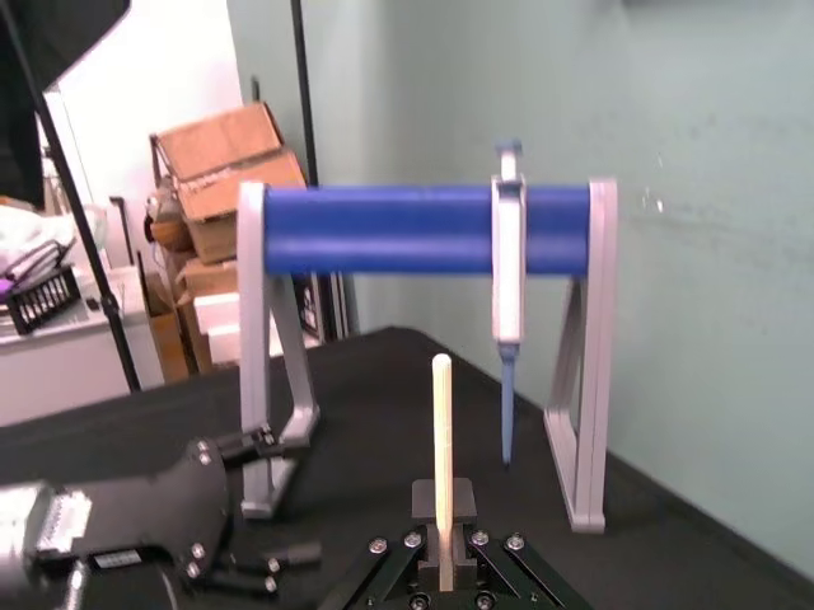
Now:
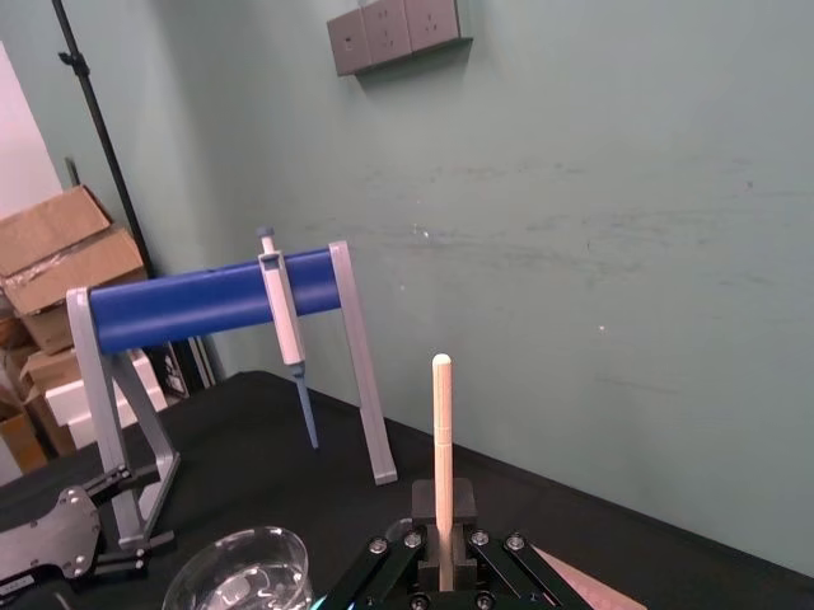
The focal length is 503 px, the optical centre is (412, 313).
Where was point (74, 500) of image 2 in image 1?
[204, 459]
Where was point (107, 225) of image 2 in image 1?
[278, 146]
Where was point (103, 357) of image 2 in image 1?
[266, 274]
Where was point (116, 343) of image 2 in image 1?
[283, 261]
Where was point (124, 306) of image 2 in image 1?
[303, 217]
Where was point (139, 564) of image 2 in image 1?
[270, 585]
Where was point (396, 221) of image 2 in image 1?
[619, 182]
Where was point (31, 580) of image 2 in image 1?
[137, 558]
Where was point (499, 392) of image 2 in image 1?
[708, 426]
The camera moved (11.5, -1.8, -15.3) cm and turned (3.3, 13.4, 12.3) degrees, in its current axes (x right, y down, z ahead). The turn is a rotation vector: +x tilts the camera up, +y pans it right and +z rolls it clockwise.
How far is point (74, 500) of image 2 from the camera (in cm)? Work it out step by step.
Match in image 1: (204, 459)
Lens distortion: small
Corrected for the turn = (204, 459) rotated by (-3.3, -13.4, -12.3) degrees = (90, 574)
Shift in y = 574 - 500 = 74 px
Pixels from centre = 574 - 313 = 261 px
Depth = (focal length · move down - pixels from centre · move ahead) / shift = (503 · (-1.8) - 261 · (-15.3)) / 74 = (-905.4 - (-3993.3)) / 74 = 3087.9 / 74 = 41.7 cm
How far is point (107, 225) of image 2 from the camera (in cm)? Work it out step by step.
Match in image 1: (278, 146)
Lens distortion: small
Corrected for the turn = (278, 146) rotated by (-3.3, -13.4, -12.3) degrees = (111, 210)
Shift in y = 210 - 225 = -15 px
Pixels from centre = 210 - 313 = -103 px
Depth = (focal length · move down - pixels from centre · move ahead) / shift = (503 · (-1.8) - (-103) · (-15.3)) / (-15) = (-905.4 - 1575.9) / (-15) = -2481.3 / (-15) = 165.4 cm
